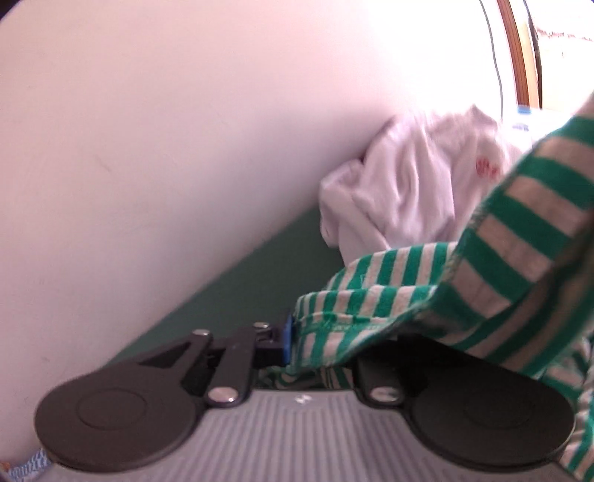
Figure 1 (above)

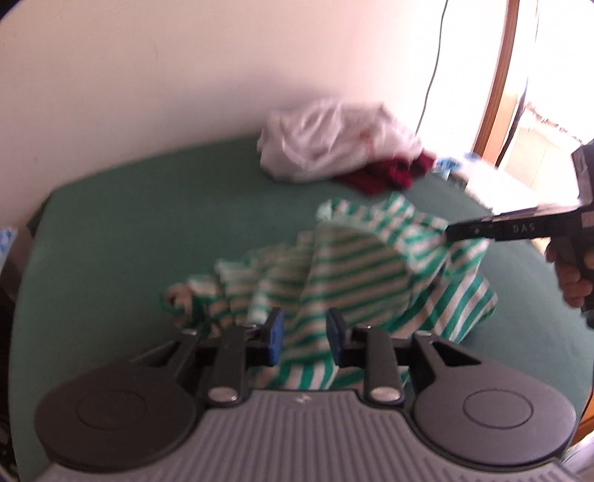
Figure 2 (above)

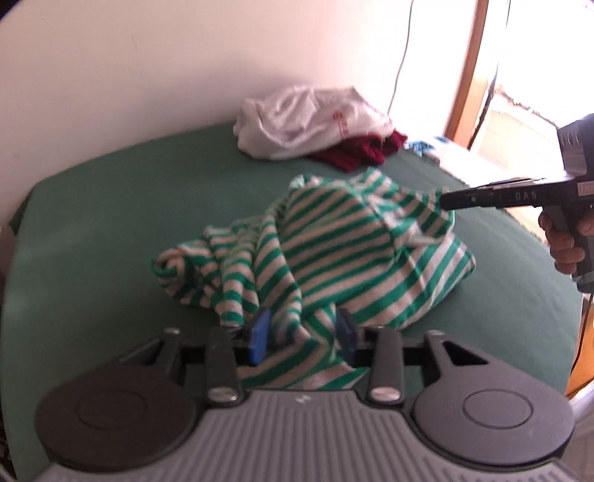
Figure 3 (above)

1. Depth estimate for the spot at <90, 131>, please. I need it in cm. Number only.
38.2
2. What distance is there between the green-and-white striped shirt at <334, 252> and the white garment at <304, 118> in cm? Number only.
32.3
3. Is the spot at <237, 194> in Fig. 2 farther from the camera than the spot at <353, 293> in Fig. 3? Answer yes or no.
Yes
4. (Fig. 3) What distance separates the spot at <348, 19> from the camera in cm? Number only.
56.5
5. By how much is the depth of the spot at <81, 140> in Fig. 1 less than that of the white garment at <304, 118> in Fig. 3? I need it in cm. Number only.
19.9
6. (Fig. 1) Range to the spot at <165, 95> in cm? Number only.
28.7
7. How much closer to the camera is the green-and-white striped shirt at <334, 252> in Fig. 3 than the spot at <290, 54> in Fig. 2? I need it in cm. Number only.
27.6
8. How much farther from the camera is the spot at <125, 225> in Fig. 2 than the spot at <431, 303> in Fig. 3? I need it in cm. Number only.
6.8
